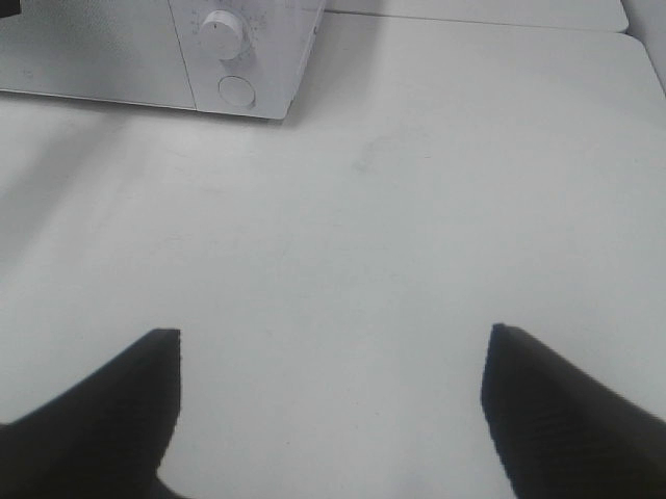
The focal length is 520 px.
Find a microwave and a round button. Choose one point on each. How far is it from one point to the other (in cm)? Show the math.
Microwave: at (209, 56), depth: about 47.7 cm
Round button: at (236, 90), depth: about 50.1 cm
Offset in the image plane: about 3.1 cm
Depth offset = 50.1 - 47.7 = 2.4 cm
Distance = sqrt(offset in the image plane^2 + depth offset^2) = sqrt(3.1^2 + 2.4^2) = 3.9 cm
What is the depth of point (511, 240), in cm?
44.3
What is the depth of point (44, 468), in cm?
6.5
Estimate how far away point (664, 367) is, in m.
0.371
